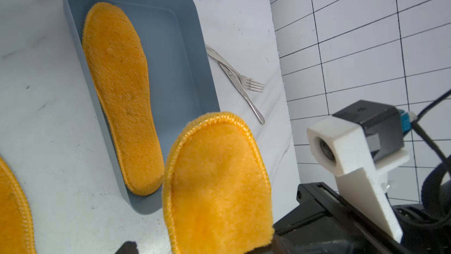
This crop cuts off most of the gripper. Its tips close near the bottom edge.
The left/right gap between the gripper fingers and the blue-grey storage box @ <159, 7> measures 61 mm left.
The z-distance from the camera to the fuzzy orange insole @ <217, 201> is 141 mm.
To reach the fuzzy orange insole @ <217, 201>, the hand has to go right.
In the gripper's camera frame, the direction toward the blue-grey storage box @ <159, 7> is up.
The forward offset of the blue-grey storage box @ <159, 7> from the gripper's fingertips along the gripper's pointing direction is 305 mm.
